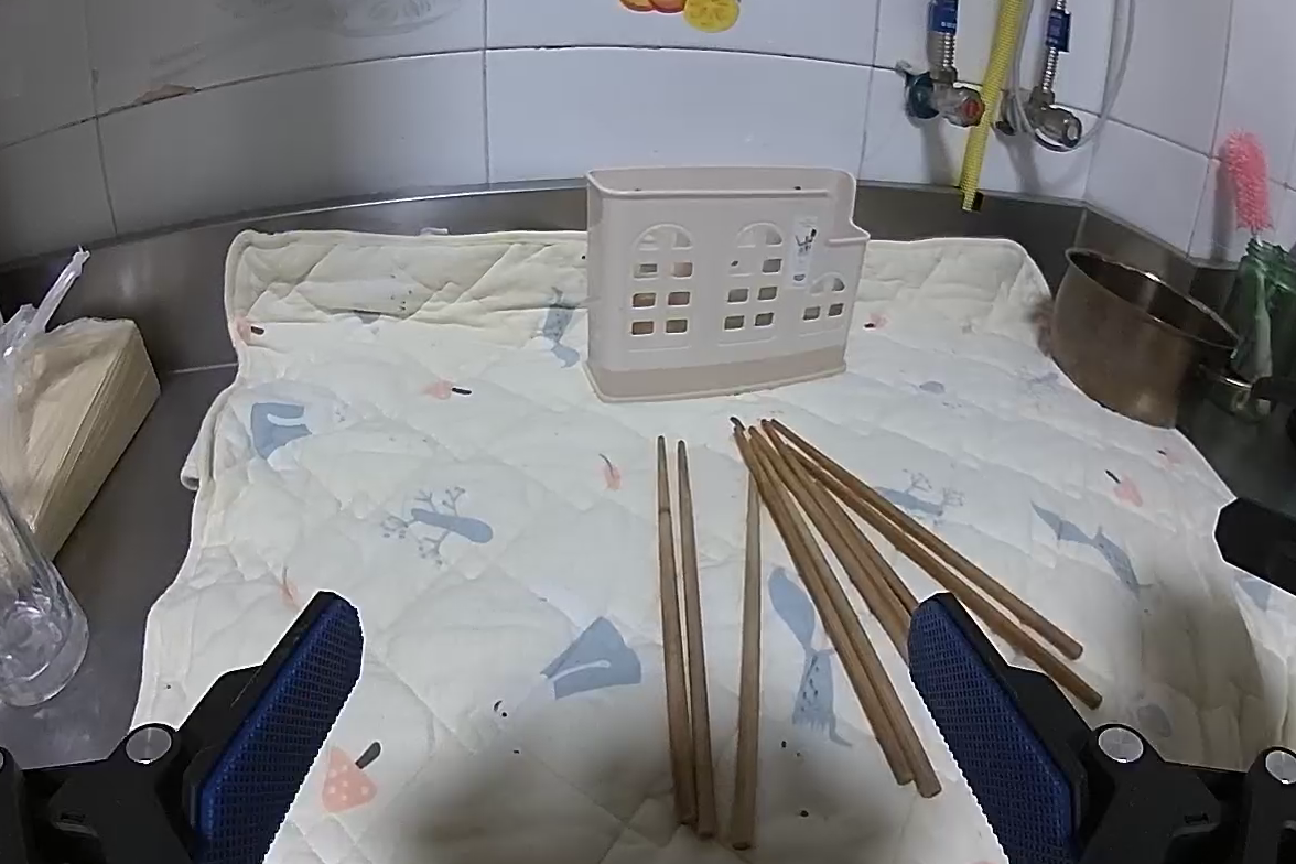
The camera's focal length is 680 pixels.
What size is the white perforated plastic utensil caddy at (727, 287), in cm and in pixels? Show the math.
Physical size ≈ 15.7 cm
Edges: (727, 168), (727, 392)
Size in the image = 392 - 168 = 224 px
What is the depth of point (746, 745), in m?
0.242
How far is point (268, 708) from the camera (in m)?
0.073
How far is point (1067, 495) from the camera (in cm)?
37.6
